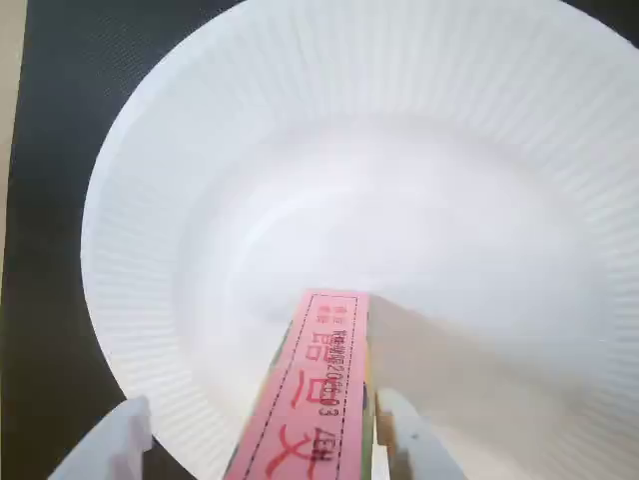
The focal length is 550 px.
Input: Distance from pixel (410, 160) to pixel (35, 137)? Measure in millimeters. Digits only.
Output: 138
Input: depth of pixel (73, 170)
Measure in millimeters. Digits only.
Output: 169
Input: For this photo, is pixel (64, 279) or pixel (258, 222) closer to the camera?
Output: pixel (258, 222)
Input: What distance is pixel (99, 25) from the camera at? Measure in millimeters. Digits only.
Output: 149
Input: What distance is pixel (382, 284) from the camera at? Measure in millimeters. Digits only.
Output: 158
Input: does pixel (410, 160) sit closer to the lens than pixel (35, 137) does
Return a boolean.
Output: true
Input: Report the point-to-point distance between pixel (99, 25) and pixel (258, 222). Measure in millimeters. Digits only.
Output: 87
